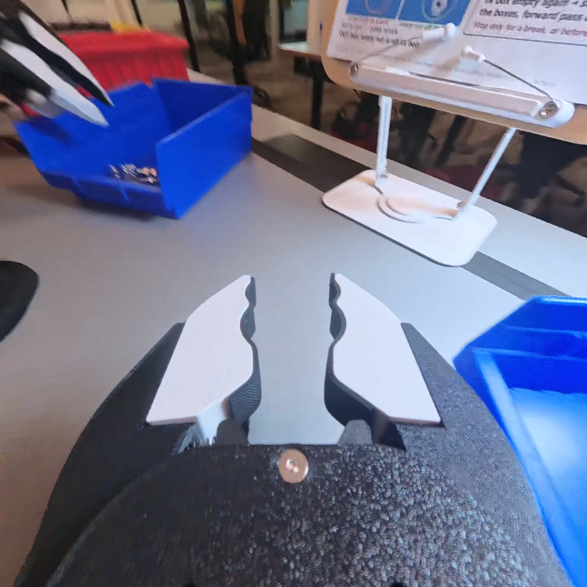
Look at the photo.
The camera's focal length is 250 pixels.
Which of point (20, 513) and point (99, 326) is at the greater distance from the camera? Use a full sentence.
Comparing point (20, 513) with point (99, 326), the object at greater depth is point (99, 326).
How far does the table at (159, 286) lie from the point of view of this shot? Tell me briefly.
The depth at the table at (159, 286) is 28.1 centimeters.
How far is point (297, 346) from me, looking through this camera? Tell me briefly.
The z-distance from the camera to point (297, 346) is 23.5 centimeters.
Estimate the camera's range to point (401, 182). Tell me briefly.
Point (401, 182) has a depth from the camera of 43.0 centimeters.
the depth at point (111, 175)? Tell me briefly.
The depth of point (111, 175) is 43.1 centimeters.
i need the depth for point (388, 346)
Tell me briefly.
The image puts point (388, 346) at a depth of 8.3 centimeters.
